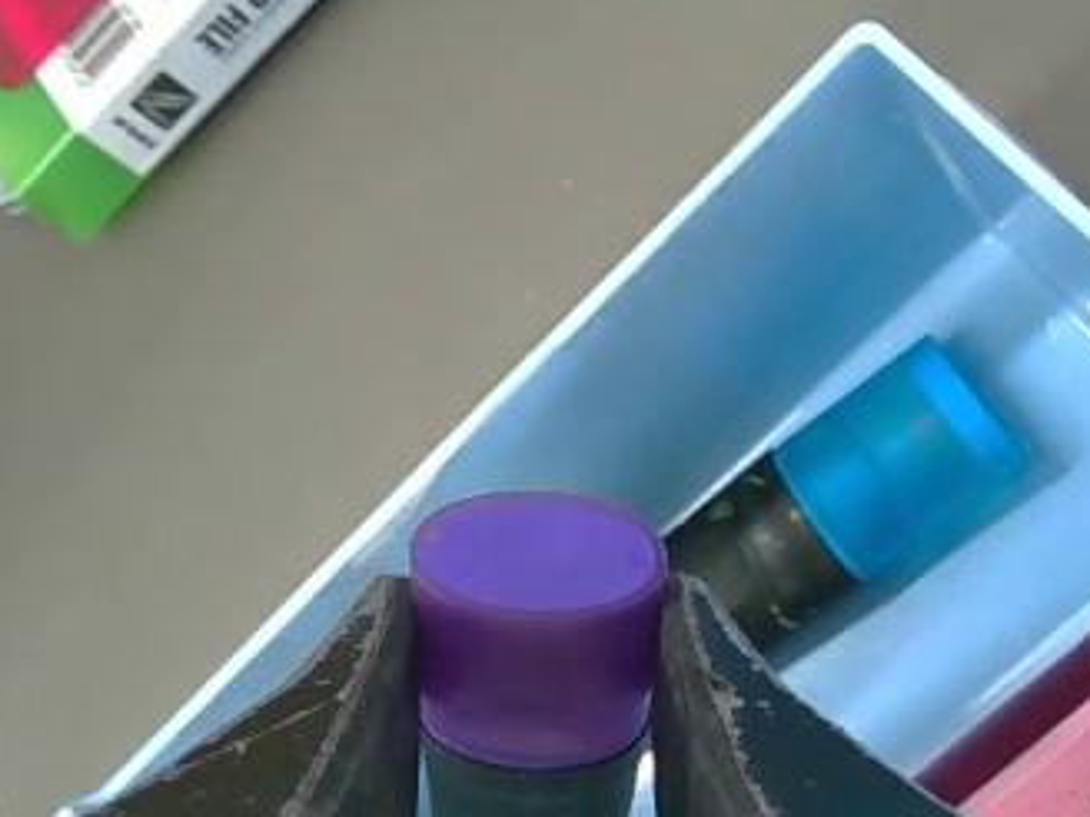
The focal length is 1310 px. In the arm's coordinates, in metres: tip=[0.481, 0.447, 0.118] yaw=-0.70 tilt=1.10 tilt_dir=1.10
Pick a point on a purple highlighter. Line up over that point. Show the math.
Purple highlighter: at (536, 586)
Where the gripper would land: (545, 606)
Gap right in the picture: about 0.007 m
Gap up in the picture: about 0.002 m
Picture right, in the arm's axes = (cos(yaw), sin(yaw)) = (cos(-0.70), sin(-0.70)) = (0.765, -0.644)
Picture up, in the arm's axes = (-sin(yaw), cos(yaw)) = (0.644, 0.765)
Move = gap right * picture right + gap up * picture up = 0.007 * (0.765, -0.644) + 0.002 * (0.644, 0.765) = (0.007, -0.003) m
Target = tip + move = (0.481, 0.447) + (0.007, -0.003) = (0.488, 0.444) m
Distance to move = sqrt(0.007^2 + (-0.003)^2) = 0.008 m
Lined up before moving (within 0.02 m)? 0.008 < 0.02, so yes
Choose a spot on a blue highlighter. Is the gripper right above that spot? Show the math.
Blue highlighter: at (885, 483)
Where the gripper would land: (545, 606)
Gap right in the picture: about 0.026 m
Gap up in the picture: about 0.022 m
Picture right, in the arm's axes = (cos(yaw), sin(yaw)) = (cos(-0.70), sin(-0.70)) = (0.765, -0.644)
Picture up, in the arm's axes = (-sin(yaw), cos(yaw)) = (0.644, 0.765)
Move = gap right * picture right + gap up * picture up = 0.026 * (0.765, -0.644) + 0.022 * (0.644, 0.765) = (0.034, 0.000) m
Target = tip + move = (0.481, 0.447) + (0.034, 0.000) = (0.515, 0.447) m
Distance to move = sqrt(0.034^2 + 0.000^2) = 0.034 m
Lined up (within 0.02 m)? 0.034 >= 0.02, so no
